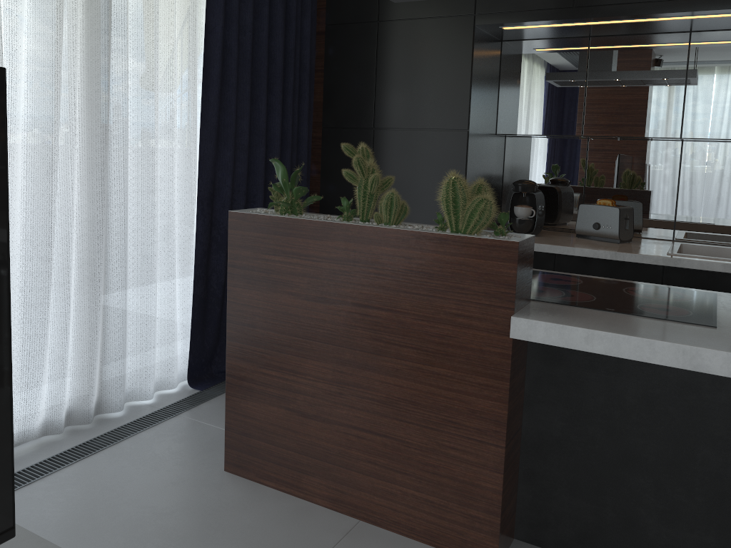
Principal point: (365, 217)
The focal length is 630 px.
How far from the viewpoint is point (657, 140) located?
139 inches

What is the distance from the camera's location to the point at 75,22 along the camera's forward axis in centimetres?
242

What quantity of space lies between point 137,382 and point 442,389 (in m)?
1.64

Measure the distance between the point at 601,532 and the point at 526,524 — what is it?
22cm

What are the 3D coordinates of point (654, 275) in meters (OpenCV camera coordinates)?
(1.36, 0.27, 2.97)

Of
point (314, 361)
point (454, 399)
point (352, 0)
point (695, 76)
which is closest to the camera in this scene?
point (454, 399)

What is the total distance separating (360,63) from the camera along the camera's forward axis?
143 inches

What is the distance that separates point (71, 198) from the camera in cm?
248

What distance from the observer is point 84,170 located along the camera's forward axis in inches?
101

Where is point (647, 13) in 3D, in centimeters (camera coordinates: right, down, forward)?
(129, -94, 290)

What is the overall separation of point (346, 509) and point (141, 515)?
0.66 metres

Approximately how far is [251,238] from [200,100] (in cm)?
116

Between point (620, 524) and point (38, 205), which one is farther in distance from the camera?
point (38, 205)

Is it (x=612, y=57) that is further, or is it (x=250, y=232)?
(x=612, y=57)

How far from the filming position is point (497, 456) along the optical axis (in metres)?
1.80

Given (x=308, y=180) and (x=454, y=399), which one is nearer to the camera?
(x=454, y=399)

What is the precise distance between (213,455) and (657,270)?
214cm

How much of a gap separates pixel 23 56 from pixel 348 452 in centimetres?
183

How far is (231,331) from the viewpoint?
2.25 meters

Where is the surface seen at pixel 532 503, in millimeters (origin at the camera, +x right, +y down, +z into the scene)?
(516, 881, 1943)

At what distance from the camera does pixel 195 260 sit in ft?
10.0

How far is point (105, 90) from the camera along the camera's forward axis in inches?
99.9

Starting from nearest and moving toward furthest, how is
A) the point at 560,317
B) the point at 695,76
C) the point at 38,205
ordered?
the point at 560,317, the point at 38,205, the point at 695,76
